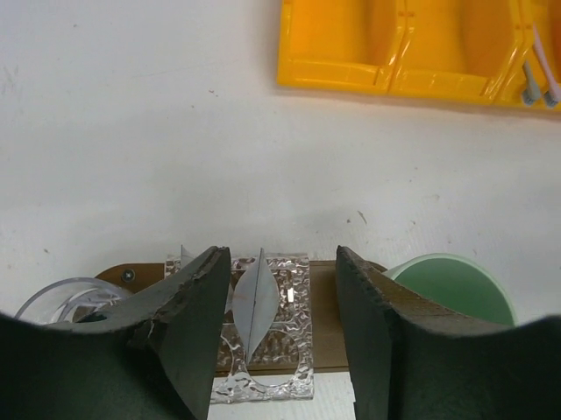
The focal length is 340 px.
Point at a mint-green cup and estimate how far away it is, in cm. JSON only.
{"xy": [447, 279], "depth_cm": 23.0}
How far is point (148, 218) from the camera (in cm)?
34.8
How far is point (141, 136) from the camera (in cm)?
36.6
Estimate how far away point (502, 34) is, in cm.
35.3
